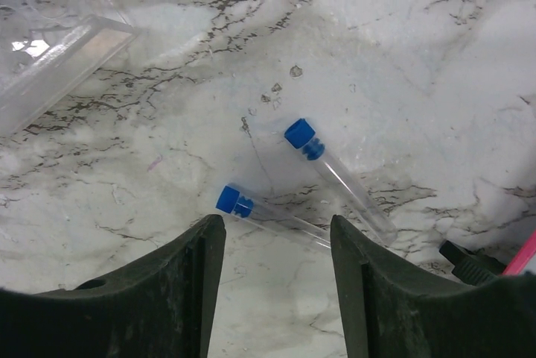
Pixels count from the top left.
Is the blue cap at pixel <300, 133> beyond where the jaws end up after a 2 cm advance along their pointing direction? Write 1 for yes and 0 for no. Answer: 1
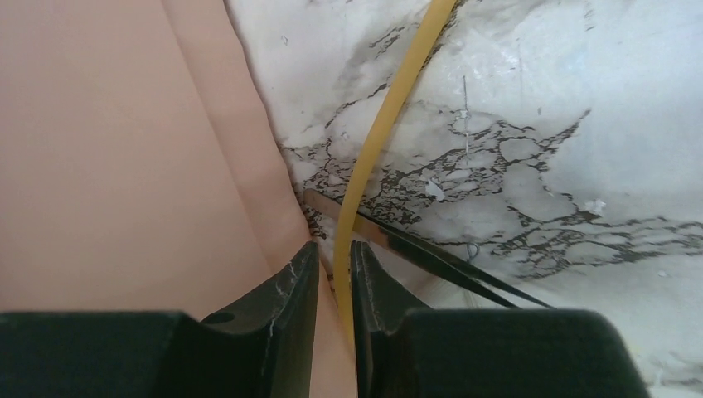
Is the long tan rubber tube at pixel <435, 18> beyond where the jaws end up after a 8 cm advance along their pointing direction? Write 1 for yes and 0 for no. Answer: 0
